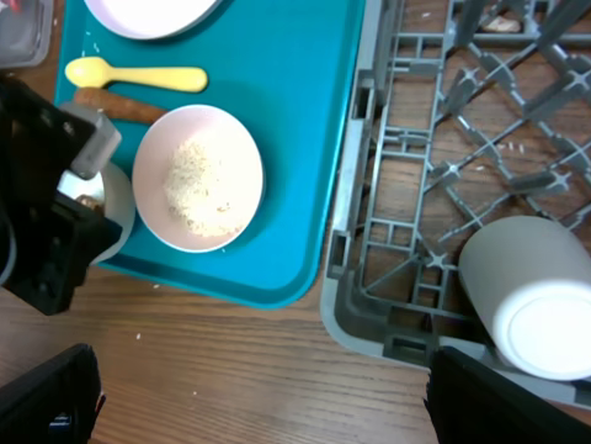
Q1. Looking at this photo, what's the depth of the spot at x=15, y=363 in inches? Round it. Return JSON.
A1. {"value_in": 18}

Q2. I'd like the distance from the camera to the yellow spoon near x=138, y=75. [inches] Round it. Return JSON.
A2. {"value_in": 15}

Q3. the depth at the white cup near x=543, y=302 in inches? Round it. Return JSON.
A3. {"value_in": 8}

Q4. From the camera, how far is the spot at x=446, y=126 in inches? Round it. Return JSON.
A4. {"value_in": 13}

